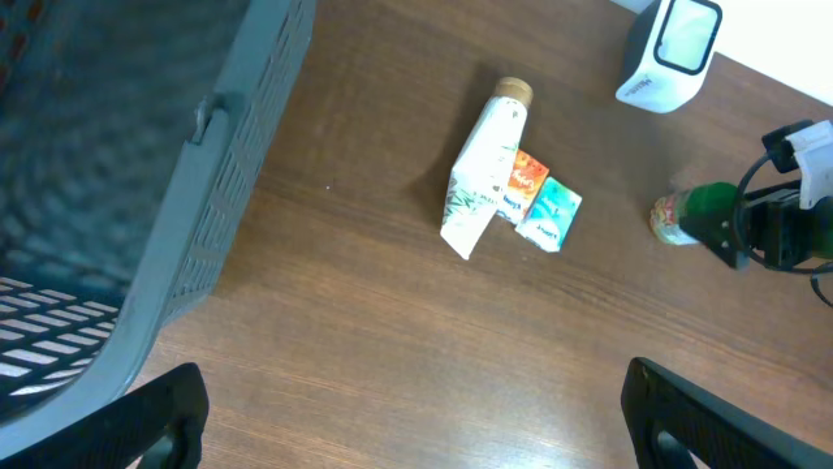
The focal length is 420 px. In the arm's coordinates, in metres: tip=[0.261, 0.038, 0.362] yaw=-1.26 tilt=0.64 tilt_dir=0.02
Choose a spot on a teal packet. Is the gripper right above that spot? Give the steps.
Teal packet: at (544, 226)
Where the gripper would land: (345, 317)
Offset right in the picture ≈ 0.222 m
Offset up in the picture ≈ 0.104 m
Picture right, in the arm's axes = (cos(yaw), sin(yaw)) = (cos(-1.26), sin(-1.26)) = (0.306, -0.952)
Picture up, in the arm's axes = (-sin(yaw), cos(yaw)) = (0.952, 0.306)
Move = offset right × picture right + offset up × picture up = 0.222 × (0.306, -0.952) + 0.104 × (0.952, 0.306) = (0.167, -0.180) m
Goal = tip + move = (0.261, 0.038) + (0.167, -0.180) = (0.428, -0.142) m
Length of the move = √(0.167² + (-0.180)²) = 0.246 m
Lined up (within 0.02 m)? 0.246 ≥ 0.02, so no
